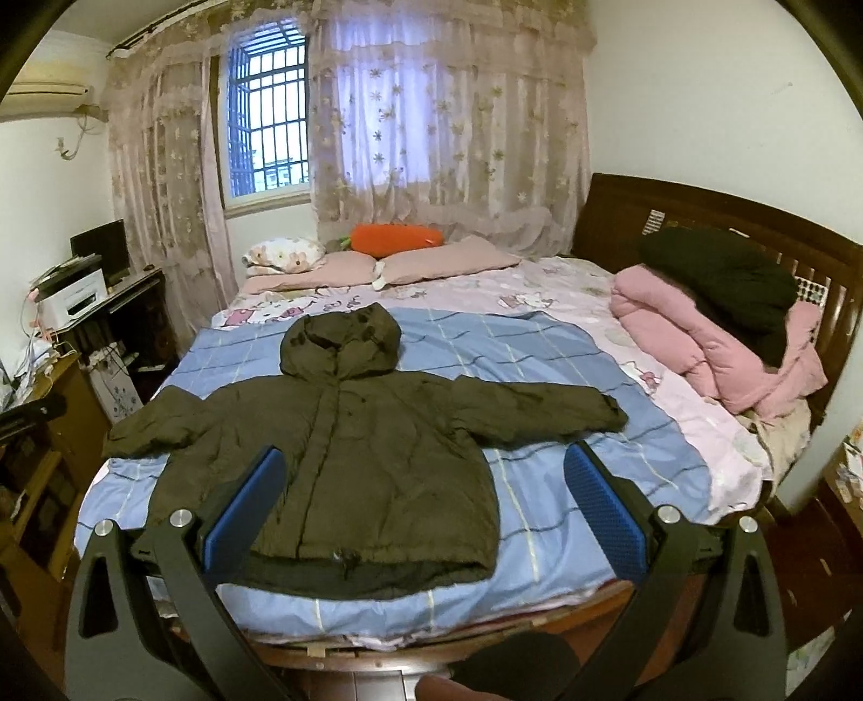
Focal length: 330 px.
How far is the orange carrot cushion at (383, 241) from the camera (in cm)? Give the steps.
Real size ≈ 50.4 cm
Endpoints: (350, 241), (443, 241)
Size in pixels = 443 - 350 = 93 px
Distance from the camera = focal length × real size / size in pixels = 330 × 50.4 / 93 = 178.8 cm
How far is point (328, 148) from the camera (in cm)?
147.4
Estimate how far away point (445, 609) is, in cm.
34.2
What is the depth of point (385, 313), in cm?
86.3
